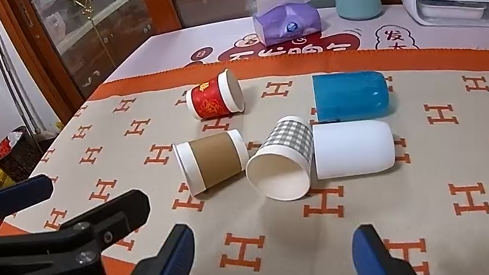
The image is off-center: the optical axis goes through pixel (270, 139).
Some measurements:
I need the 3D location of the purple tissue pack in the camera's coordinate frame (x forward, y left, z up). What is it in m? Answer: 0.629, -0.031, 0.271
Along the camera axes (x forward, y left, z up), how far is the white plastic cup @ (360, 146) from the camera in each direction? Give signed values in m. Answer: 0.332, -0.096, 0.003
